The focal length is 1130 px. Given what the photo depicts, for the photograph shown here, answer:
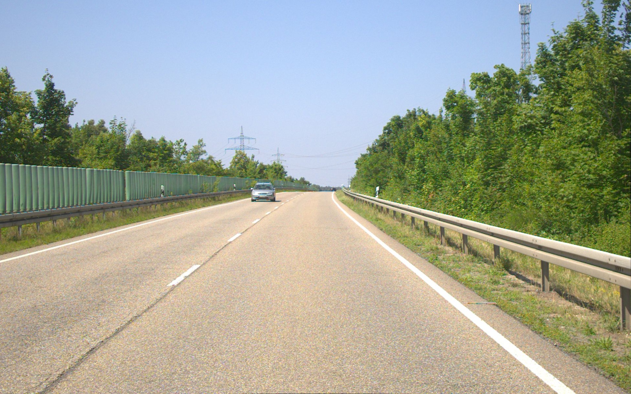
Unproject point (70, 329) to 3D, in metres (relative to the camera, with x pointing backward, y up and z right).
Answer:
(-11.48, -1.38, -2.48)

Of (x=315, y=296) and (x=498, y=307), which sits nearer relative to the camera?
(x=498, y=307)

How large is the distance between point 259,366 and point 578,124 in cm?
2735

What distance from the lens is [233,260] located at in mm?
21114

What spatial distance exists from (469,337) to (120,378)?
3.87 metres

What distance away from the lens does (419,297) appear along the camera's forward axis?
14.8m

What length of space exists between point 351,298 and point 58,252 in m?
10.4

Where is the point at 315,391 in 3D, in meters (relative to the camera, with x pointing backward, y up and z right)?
(-8.13, -1.42, 0.02)

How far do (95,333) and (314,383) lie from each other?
3390mm

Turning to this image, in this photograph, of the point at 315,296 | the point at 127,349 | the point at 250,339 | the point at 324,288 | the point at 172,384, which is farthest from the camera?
the point at 324,288

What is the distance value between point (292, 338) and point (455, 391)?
9.42ft

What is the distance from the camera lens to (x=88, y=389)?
26.7 feet

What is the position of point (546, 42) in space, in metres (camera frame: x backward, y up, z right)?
(-36.71, 4.86, 7.60)

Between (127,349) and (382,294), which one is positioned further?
(382,294)

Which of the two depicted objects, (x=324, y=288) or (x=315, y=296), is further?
(x=324, y=288)

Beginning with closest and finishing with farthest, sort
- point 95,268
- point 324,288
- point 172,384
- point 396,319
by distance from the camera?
point 172,384 < point 396,319 < point 324,288 < point 95,268

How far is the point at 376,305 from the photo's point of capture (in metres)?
13.9

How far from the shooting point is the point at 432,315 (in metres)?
13.0

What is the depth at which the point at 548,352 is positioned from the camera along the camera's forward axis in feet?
33.4

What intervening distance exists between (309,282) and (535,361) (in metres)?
7.41

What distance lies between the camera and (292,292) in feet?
50.0

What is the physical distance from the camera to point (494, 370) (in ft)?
30.1

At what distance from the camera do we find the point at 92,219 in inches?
1434
